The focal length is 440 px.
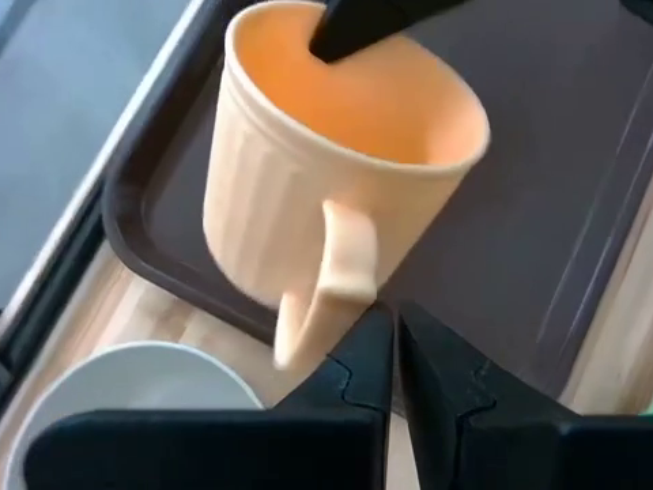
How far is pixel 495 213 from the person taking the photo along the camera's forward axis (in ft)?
1.024

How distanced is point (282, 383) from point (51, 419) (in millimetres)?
141

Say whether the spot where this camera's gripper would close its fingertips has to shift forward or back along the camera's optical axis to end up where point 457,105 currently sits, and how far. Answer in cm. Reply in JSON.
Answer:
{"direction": "forward", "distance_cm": 4.4}

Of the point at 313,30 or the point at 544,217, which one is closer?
the point at 313,30

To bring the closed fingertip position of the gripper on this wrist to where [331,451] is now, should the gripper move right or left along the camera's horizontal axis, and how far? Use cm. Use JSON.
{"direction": "left", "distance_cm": 1.8}

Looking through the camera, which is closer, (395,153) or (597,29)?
(395,153)

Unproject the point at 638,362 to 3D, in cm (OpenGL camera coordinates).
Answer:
(21.0, -7.9, -27.9)

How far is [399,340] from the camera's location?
9.0 centimetres

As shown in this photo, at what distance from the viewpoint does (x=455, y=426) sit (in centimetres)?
6.0

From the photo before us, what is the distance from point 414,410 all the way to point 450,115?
110 mm

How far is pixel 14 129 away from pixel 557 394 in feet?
5.284

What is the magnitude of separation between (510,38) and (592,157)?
0.113 metres

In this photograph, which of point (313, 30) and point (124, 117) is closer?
point (313, 30)

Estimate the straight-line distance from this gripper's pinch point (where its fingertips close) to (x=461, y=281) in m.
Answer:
0.213

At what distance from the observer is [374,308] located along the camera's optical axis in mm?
102

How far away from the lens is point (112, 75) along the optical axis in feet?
4.481

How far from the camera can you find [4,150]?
4.495 ft

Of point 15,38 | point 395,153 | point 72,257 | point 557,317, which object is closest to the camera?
point 395,153

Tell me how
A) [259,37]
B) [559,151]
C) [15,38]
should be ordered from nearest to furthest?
[259,37] < [559,151] < [15,38]

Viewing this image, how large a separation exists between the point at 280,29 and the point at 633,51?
0.309 metres

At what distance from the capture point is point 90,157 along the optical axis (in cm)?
132.4

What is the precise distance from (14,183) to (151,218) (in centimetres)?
126.8

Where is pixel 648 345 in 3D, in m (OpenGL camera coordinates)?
(0.217, -0.068, -0.280)

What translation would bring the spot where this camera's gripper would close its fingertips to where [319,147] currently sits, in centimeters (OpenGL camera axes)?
(-2.0, 4.4, -0.1)

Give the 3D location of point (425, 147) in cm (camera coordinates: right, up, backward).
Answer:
(3.8, 3.7, -16.5)

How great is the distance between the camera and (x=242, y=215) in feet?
0.459

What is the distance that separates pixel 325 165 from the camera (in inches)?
4.40
